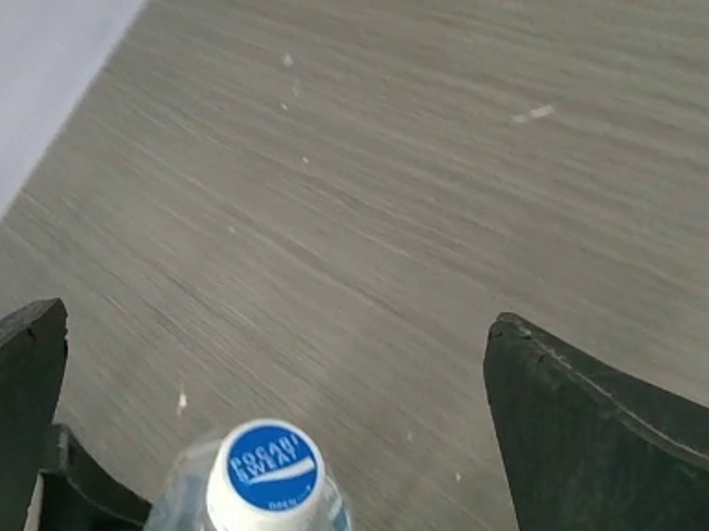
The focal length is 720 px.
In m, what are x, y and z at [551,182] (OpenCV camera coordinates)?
(0.110, -0.047, 0.415)

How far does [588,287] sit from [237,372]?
0.222 m

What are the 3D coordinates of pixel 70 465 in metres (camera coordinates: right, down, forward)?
(-0.102, 0.072, 0.253)

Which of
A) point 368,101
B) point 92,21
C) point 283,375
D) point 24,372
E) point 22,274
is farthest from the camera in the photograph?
point 92,21

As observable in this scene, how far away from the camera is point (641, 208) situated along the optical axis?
387 millimetres

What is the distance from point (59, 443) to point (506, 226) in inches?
10.57

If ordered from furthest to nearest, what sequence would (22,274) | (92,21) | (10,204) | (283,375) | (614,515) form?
(92,21) → (10,204) → (22,274) → (283,375) → (614,515)

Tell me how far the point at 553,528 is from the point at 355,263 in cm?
34.4

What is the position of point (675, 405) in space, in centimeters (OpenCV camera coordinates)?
(4.2, 1.8, 9.9)

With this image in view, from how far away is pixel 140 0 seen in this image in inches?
26.69

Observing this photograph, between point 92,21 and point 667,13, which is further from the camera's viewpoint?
point 92,21

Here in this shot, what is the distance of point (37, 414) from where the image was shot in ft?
0.431

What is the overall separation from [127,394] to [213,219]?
0.462 feet

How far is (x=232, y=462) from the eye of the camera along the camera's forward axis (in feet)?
0.612

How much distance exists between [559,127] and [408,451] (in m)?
0.203

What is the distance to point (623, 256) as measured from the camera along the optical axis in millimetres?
383

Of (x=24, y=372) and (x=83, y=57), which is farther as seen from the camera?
(x=83, y=57)

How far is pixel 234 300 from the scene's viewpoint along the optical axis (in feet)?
1.611

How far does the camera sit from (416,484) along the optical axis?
0.391 meters

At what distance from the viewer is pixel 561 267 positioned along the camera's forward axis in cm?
39.6

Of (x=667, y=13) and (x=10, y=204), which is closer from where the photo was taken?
(x=667, y=13)

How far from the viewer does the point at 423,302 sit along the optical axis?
425mm

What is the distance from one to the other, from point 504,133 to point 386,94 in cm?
9.3
